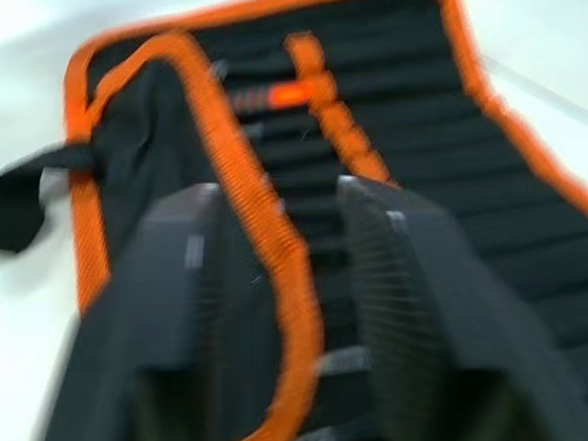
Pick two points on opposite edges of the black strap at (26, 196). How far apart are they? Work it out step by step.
True size: about 1.8 cm
Edges: (1, 173), (44, 212)
Size in the image = sqrt((44 - 1)^2 + (212 - 173)^2) = 58 px
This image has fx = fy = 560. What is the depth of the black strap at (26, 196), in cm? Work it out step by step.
Depth = focal length * true size / size in the image = 560 * 1.8 / 58 = 17.4 cm
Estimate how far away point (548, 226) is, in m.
0.172
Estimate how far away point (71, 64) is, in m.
0.231
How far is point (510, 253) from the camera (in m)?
0.165
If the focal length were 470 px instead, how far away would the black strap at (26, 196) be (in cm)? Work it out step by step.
Depth = focal length * true size / size in the image = 470 * 1.8 / 58 = 14.6 cm
